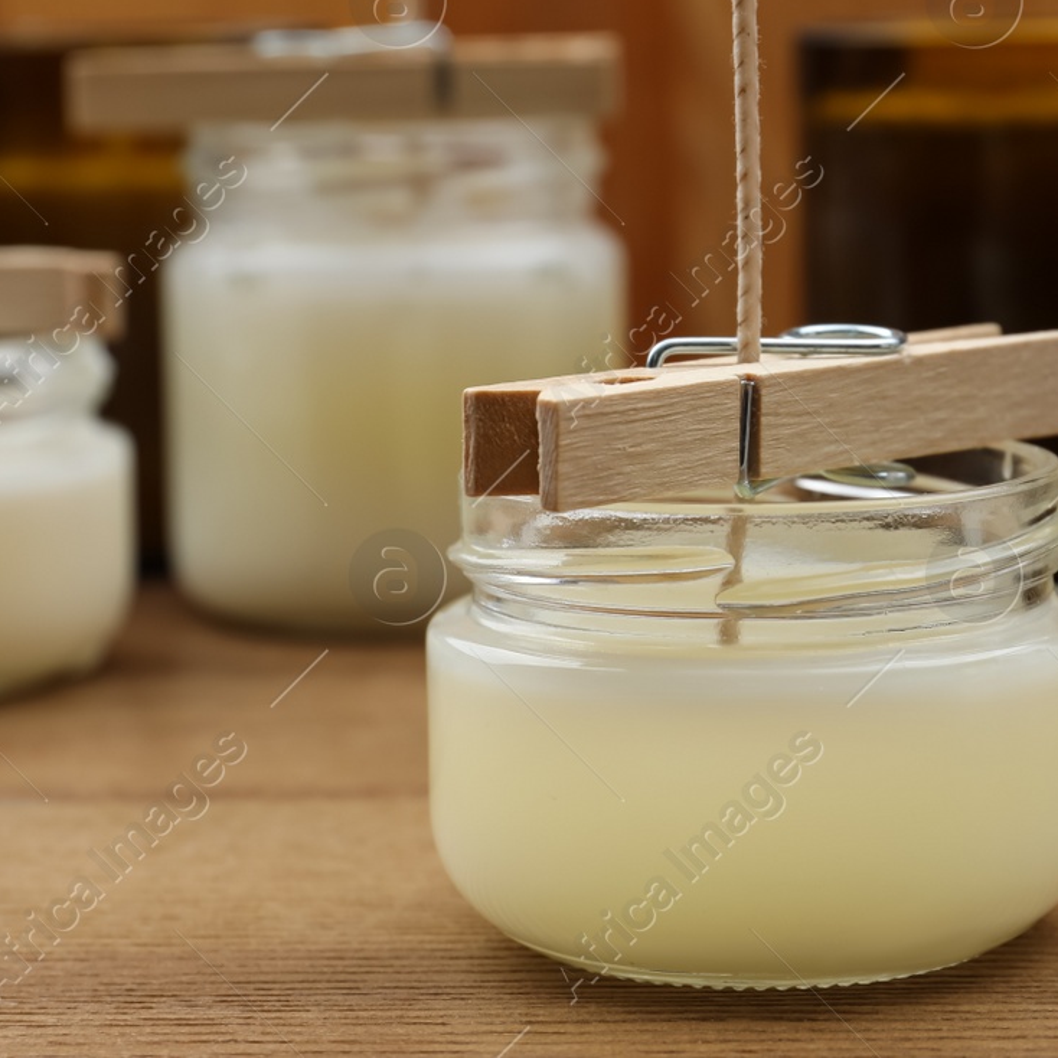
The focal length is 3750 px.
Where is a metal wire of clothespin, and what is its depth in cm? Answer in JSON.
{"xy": [786, 349], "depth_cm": 39.6}
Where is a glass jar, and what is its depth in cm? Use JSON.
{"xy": [770, 722], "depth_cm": 37.0}
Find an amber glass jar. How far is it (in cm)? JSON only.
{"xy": [1050, 239], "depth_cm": 53.4}
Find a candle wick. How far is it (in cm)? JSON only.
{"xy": [747, 15], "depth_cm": 38.6}
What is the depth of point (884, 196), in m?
0.539
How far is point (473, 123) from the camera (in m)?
0.534
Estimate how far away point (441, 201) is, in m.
0.539
